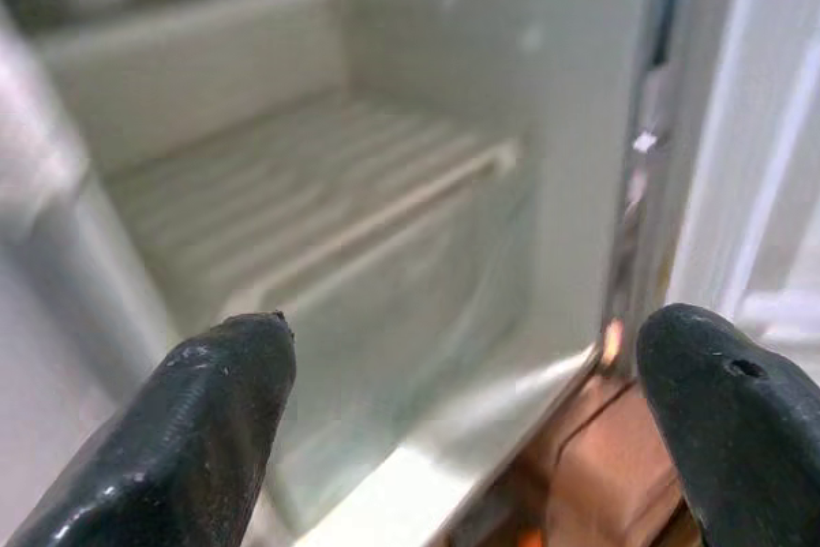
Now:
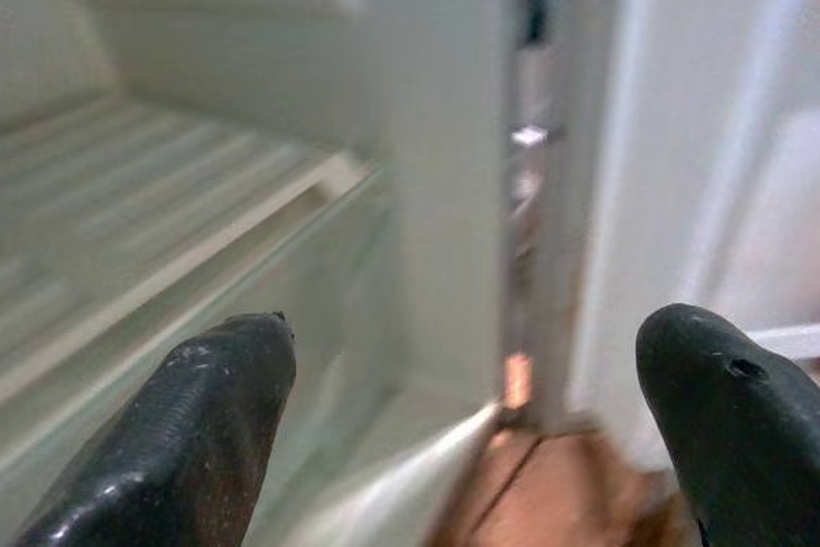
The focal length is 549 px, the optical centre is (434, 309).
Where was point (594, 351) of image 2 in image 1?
hidden
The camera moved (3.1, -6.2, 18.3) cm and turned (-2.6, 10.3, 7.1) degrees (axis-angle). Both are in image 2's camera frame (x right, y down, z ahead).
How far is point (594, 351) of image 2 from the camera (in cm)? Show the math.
Same point in image 1: hidden, so can't triangulate
Depth by eye ~ 39.0 cm
